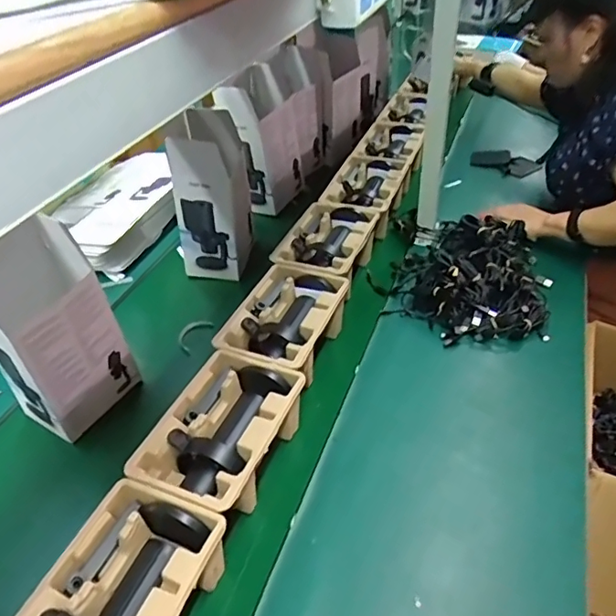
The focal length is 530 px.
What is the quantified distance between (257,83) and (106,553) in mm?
1098

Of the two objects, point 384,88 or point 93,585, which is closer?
point 93,585

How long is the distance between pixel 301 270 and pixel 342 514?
419 millimetres

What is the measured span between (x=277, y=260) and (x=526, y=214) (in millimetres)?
528

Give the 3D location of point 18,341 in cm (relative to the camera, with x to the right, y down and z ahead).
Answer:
(-37.1, 4.3, 68.5)

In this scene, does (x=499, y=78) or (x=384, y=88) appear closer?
(x=499, y=78)

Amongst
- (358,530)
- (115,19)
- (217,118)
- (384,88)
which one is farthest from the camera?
(384,88)

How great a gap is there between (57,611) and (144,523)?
0.391 feet

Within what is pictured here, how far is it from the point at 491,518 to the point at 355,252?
1.589ft

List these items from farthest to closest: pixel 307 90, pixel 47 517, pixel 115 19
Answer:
1. pixel 307 90
2. pixel 47 517
3. pixel 115 19

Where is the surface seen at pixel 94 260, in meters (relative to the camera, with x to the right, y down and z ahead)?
(-0.442, -0.098, 1.107)

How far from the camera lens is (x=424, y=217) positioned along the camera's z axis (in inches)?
46.17

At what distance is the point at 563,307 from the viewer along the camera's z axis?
3.297 feet

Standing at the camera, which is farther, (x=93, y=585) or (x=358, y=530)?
(x=358, y=530)

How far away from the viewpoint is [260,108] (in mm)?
1361

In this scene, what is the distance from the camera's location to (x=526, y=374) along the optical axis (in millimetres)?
889

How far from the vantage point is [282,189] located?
1.305 m

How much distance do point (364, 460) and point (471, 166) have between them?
996 mm

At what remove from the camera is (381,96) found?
1.761 m

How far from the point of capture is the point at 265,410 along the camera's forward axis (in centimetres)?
70.8

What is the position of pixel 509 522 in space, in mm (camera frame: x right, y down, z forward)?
(258, 274, 684)

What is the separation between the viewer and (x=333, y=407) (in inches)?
34.27

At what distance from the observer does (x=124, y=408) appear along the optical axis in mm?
913
